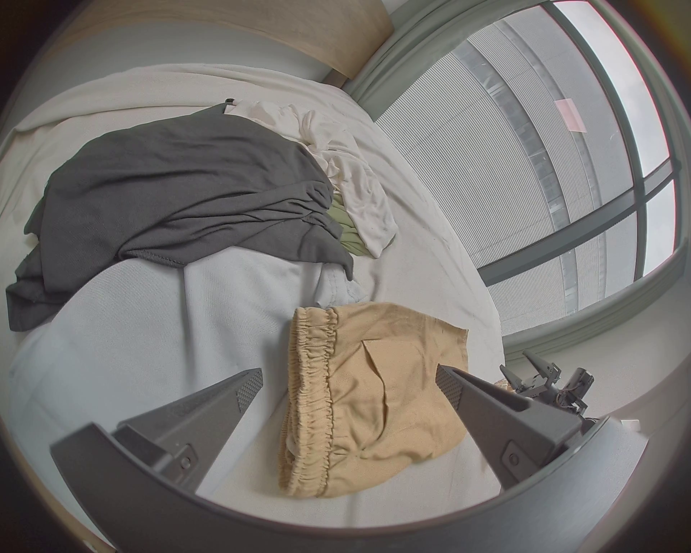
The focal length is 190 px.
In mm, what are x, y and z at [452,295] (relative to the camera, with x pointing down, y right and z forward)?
(56, 319, 501)

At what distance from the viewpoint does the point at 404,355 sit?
0.22 m

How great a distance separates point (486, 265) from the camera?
1.23m

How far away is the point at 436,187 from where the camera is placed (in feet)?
3.39

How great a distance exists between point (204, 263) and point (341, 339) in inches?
4.75

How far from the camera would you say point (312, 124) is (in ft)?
0.77

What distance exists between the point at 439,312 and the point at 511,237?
3.944ft

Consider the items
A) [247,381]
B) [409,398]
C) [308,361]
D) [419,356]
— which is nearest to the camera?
[247,381]

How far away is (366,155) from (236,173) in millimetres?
456

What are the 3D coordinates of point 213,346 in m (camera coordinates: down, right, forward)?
(0.048, -0.090, 0.107)

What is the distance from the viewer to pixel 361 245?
0.955 ft

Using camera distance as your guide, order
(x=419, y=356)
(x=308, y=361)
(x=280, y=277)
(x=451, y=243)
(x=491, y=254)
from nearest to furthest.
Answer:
(x=308, y=361) < (x=280, y=277) < (x=419, y=356) < (x=451, y=243) < (x=491, y=254)

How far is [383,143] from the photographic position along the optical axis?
2.318 ft

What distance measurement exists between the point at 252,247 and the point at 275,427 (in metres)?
0.15

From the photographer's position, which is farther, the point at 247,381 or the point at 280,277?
the point at 280,277

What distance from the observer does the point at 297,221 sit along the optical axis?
0.608 ft

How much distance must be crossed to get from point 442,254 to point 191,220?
63.3cm

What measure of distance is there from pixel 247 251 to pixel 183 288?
0.186 ft

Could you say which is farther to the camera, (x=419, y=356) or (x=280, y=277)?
(x=419, y=356)

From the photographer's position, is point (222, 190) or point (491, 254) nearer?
point (222, 190)

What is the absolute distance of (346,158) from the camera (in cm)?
27.3

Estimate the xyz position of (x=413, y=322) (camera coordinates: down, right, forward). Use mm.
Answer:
(70, 105, 269)

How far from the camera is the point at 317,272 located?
0.19 m
